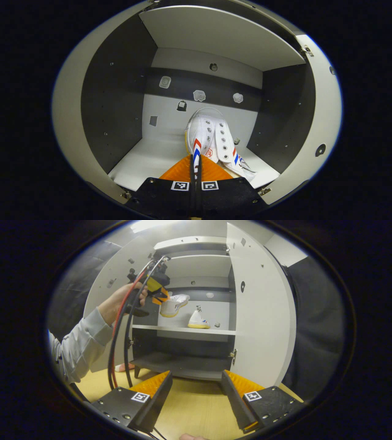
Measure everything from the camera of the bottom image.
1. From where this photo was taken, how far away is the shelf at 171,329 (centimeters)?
The shelf at 171,329 sits about 37.6 centimeters away.
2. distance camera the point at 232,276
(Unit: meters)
About 0.418 meters.
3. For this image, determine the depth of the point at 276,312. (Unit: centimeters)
Its depth is about 10.8 centimeters.
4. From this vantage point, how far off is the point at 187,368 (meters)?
I'd estimate 0.402 meters.
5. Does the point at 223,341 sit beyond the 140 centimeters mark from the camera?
No
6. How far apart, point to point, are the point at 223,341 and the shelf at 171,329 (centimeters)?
35.5 centimeters or so.
